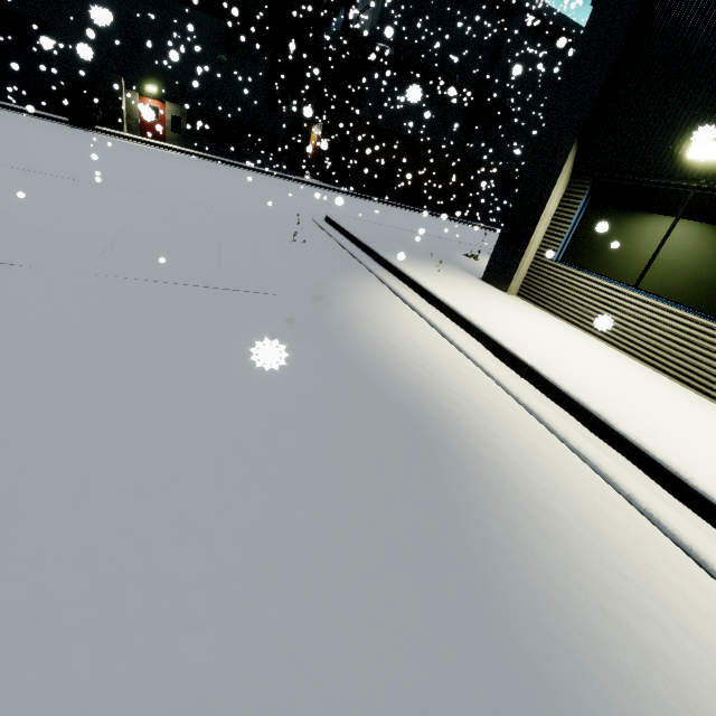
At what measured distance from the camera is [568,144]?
6348mm

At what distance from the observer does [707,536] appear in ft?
8.22

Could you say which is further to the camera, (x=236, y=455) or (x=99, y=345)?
(x=99, y=345)

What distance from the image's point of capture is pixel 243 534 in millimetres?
1784

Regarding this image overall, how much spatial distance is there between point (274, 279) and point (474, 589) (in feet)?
15.3

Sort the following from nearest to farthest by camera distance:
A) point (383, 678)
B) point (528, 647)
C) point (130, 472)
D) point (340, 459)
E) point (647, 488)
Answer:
1. point (383, 678)
2. point (528, 647)
3. point (130, 472)
4. point (340, 459)
5. point (647, 488)

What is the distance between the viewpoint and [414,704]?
1.36 meters

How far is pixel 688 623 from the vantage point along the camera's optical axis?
195cm

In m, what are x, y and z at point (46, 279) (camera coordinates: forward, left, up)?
(3.64, 3.17, 0.80)

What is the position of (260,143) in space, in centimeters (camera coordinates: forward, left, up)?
(2591, 708, 1550)

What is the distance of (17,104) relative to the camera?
21.2 metres

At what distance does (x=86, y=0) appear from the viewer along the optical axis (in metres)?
19.8

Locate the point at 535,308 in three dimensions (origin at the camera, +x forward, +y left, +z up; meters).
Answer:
(6.94, -3.44, 0.96)

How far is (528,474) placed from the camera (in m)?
2.75

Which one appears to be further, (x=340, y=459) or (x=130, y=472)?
(x=340, y=459)

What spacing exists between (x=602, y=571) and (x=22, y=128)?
21.8 m

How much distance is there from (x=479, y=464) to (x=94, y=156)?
1188 cm

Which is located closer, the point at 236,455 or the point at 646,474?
the point at 236,455

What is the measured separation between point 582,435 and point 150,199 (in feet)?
31.3

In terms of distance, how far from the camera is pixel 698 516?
2686mm

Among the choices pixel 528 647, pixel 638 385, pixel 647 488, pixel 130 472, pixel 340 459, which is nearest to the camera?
pixel 528 647

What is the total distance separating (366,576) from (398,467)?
0.83 meters

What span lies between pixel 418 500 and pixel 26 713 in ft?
6.01
